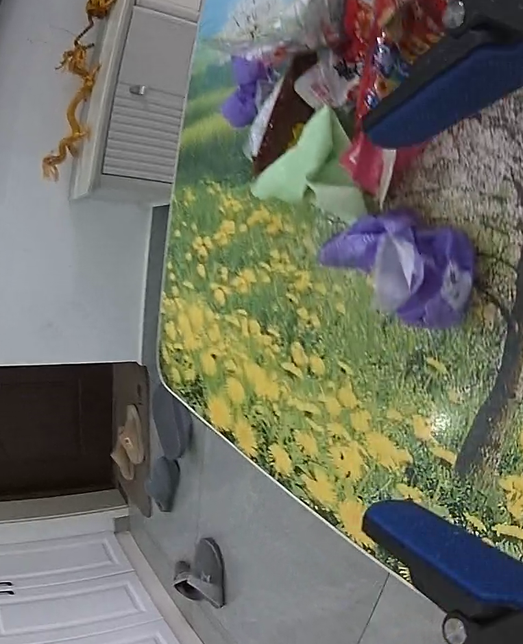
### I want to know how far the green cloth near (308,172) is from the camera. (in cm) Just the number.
23.2

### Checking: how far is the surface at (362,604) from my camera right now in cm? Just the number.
80.9

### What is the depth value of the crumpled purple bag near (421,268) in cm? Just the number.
16.5

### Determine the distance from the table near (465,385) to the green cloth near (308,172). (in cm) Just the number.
14.5

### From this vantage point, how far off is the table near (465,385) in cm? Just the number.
19.3

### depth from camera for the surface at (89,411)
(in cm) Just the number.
214.0

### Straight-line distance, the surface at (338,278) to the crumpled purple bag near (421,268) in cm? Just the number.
10.2

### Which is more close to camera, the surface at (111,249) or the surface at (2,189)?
surface at (2,189)

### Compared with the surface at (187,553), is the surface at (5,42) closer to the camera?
yes

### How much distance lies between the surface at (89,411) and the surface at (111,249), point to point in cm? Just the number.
110.0

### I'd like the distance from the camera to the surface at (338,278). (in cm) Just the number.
26.5

